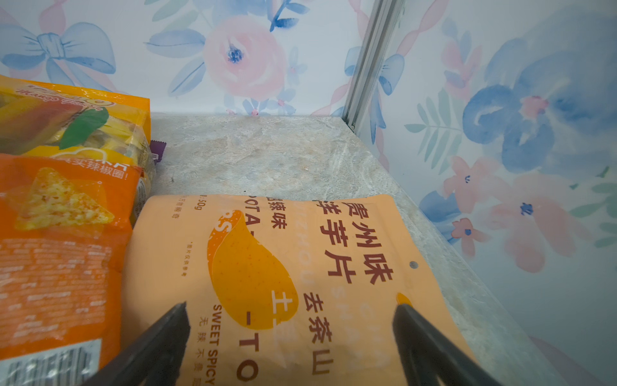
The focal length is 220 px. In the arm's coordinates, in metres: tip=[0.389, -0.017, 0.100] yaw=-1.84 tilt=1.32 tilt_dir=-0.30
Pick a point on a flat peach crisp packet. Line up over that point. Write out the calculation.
Flat peach crisp packet: pixel (301, 261)
Going straight down, the gripper lands at: (276, 358)
Gap right in the picture ≈ 0.017 m
Gap up in the picture ≈ 0.063 m
Picture right, in the arm's axes = (cos(yaw), sin(yaw)) = (cos(-1.84), sin(-1.84)) = (-0.266, -0.964)
Picture up, in the arm's axes = (-sin(yaw), cos(yaw)) = (0.964, -0.266)
Move = gap right × picture right + gap up × picture up = 0.017 × (-0.266, -0.964) + 0.063 × (0.964, -0.266) = (0.056, -0.033) m
New position = tip + move = (0.389, -0.017) + (0.056, -0.033) = (0.445, -0.050) m
Length of the move = √(0.056² + (-0.033)²) = 0.065 m
Lined up already (within 0.02 m)? 0.065 ≥ 0.02, so no
